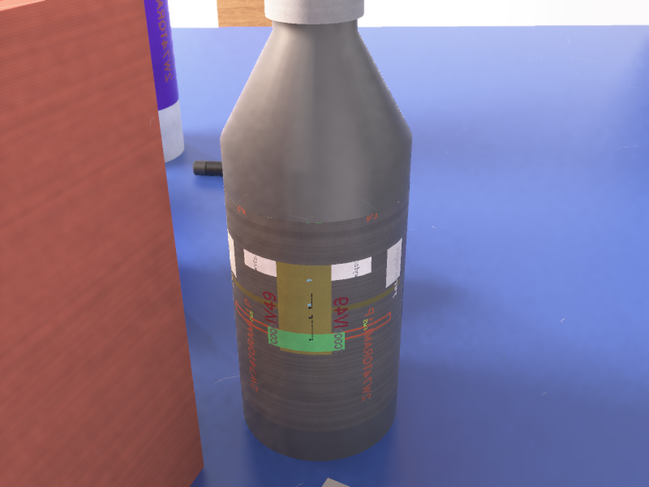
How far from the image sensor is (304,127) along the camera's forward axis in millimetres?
197

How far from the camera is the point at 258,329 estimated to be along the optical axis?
23.4 centimetres

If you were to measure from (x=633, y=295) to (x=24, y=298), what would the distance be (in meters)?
0.30

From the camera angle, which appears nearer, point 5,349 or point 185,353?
point 5,349

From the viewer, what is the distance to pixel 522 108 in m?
0.62

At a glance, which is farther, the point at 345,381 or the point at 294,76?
the point at 345,381

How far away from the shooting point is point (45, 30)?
0.14 metres

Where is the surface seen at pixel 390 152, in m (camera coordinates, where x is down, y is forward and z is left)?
(-0.028, 0.206, -0.020)

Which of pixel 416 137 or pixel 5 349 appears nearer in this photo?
pixel 5 349

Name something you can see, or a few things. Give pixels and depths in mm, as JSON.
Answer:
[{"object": "bottle", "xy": [317, 234], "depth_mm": 207}]

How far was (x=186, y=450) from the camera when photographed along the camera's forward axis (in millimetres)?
237

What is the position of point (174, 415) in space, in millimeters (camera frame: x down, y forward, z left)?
(57, 225, 49)

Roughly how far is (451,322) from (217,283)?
12.4cm

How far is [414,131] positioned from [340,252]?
372 mm

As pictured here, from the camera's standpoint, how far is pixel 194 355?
1.014 feet

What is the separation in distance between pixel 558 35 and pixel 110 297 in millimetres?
830

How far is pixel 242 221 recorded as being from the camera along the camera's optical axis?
217mm

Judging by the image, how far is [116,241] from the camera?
0.18m
